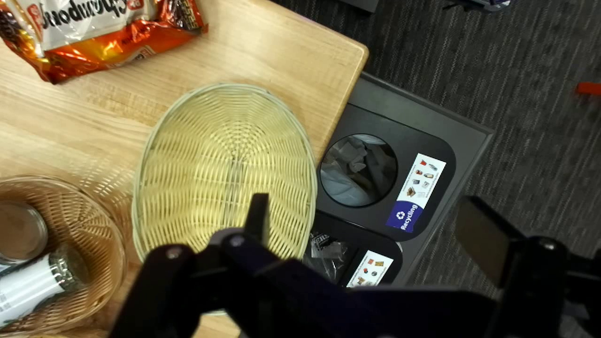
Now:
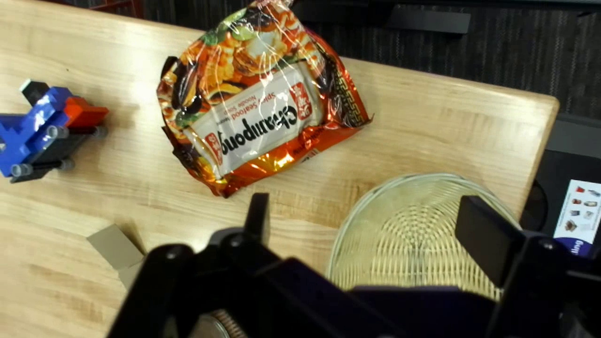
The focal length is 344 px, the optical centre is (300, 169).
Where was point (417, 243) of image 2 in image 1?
[237, 156]
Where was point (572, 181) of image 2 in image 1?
[418, 154]
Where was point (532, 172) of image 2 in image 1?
[340, 109]
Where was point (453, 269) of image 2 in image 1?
[266, 183]
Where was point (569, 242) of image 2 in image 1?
[408, 205]
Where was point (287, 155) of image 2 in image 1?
[115, 44]
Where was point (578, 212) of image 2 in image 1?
[418, 181]
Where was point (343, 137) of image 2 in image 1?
[179, 42]
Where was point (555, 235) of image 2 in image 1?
[398, 198]
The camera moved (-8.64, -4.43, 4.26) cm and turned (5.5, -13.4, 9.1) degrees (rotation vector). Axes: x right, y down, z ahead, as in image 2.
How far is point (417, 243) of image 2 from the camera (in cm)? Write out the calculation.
Match in image 1: (237, 156)
Lens distortion: small
Corrected for the turn = (237, 156) rotated by (-5.5, 13.4, -9.1) degrees = (319, 193)
Shift in x = 319 - 417 = -98 px
Pixels from centre = 319 - 300 = 19 px
Depth = (focal length * move right - pixels from centre * move ahead) / shift = (344 * (-8.64) - 19 * 4.26) / (-98) = (-2972.16 - 80.94) / (-98) = -3053.1 / (-98) = 31.2 cm
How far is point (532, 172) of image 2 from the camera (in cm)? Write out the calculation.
Match in image 1: (340, 109)
Lens distortion: small
Corrected for the turn = (340, 109) rotated by (-5.5, 13.4, -9.1) degrees = (416, 128)
Shift in x = 416 - 532 = -116 px
Pixels from centre = 416 - 300 = 116 px
Depth = (focal length * move right - pixels from centre * move ahead) / shift = (344 * (-8.64) - 116 * 4.26) / (-116) = (-2972.16 - 494.16) / (-116) = -3466.32 / (-116) = 29.9 cm
